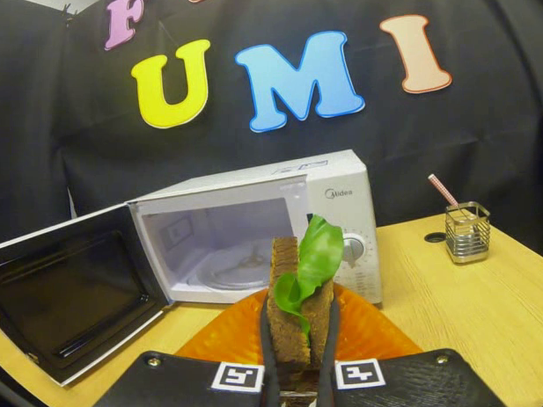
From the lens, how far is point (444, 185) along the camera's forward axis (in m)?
0.69

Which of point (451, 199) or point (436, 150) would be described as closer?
point (451, 199)

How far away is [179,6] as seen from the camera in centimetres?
75.4

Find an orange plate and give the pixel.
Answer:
[370,335]

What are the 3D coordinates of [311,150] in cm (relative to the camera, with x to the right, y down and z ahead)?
(11.0, -16.5, 76.8)

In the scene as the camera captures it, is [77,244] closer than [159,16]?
Yes

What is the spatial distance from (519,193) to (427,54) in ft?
1.74

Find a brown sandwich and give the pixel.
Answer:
(291, 322)

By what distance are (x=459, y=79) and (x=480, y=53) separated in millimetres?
128

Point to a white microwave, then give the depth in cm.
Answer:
[335,199], 34.2 cm

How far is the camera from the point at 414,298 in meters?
0.38

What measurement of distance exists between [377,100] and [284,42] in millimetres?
332

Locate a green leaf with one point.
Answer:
(313,265)

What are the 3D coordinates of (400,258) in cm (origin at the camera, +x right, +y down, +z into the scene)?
(25.5, 13.2, 53.0)

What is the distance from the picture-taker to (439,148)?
26.28 inches

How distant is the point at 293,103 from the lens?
0.74 metres

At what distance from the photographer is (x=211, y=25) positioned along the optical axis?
74.3 centimetres

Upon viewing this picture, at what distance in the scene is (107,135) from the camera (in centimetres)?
91.2

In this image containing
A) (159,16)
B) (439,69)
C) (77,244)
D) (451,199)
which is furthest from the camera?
(159,16)

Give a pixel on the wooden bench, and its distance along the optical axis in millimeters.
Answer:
(520, 313), 237 millimeters

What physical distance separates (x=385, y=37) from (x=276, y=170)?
0.58 m

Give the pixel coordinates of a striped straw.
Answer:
(442,190)

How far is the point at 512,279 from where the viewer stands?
311 millimetres
